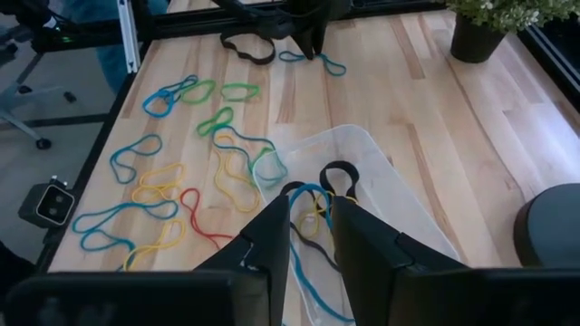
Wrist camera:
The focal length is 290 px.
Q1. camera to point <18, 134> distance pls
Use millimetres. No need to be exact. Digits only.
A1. 1757

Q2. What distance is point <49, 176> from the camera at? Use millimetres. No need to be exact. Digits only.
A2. 1543

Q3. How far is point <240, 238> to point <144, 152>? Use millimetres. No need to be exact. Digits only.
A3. 446

